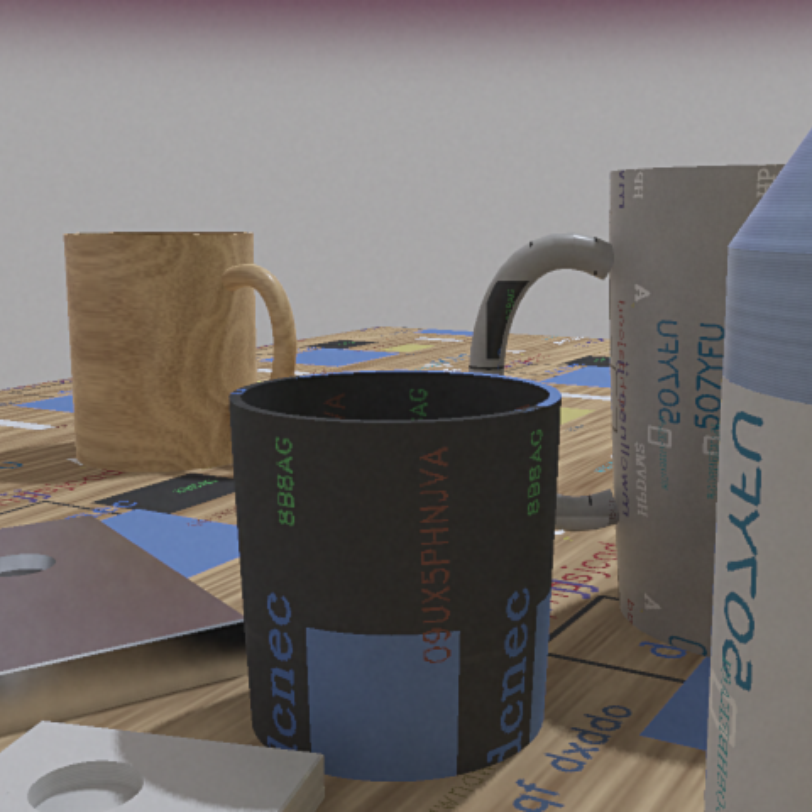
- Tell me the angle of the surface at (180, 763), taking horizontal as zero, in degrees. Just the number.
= 0
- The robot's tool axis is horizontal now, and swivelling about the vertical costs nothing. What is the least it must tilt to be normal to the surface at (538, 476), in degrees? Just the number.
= 2
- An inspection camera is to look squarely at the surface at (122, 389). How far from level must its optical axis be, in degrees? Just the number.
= 0
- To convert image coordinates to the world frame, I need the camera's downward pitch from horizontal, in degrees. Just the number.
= 10
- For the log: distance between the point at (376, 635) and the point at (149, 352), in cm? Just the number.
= 29.8
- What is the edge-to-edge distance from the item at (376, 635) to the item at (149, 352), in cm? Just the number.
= 20.9
